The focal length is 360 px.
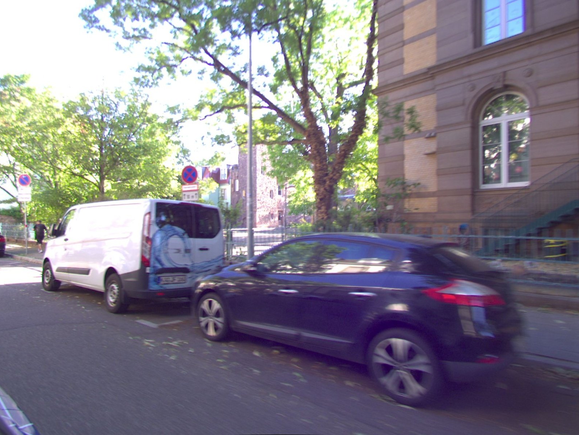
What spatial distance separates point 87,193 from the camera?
1994 centimetres

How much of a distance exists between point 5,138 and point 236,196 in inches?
1450

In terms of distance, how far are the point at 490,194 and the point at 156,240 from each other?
1066cm

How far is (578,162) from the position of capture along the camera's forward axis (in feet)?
32.8

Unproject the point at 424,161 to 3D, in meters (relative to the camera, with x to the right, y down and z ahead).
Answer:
(5.02, -2.03, 13.54)

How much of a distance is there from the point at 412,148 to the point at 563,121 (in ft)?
15.4

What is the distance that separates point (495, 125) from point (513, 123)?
0.56m

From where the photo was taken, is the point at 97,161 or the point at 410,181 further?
the point at 97,161

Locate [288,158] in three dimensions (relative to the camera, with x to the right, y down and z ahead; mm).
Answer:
(-43, -3901, 24456)

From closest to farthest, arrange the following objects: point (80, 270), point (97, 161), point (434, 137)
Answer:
point (80, 270) < point (434, 137) < point (97, 161)

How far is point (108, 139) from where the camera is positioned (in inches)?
706

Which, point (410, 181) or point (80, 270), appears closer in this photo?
point (80, 270)

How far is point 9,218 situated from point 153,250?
1599 inches

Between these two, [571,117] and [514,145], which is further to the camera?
[514,145]

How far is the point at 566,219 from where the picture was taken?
10008mm

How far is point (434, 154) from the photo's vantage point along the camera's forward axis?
1330 cm

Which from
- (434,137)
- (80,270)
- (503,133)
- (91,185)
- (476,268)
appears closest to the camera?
(476,268)

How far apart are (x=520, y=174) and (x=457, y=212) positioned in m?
2.20

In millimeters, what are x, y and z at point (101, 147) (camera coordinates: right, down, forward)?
(-10150, -3669, 19265)

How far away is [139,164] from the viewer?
1976 centimetres

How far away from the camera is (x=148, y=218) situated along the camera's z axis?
5.82m

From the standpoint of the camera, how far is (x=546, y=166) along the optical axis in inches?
416

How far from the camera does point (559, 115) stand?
10.4 m
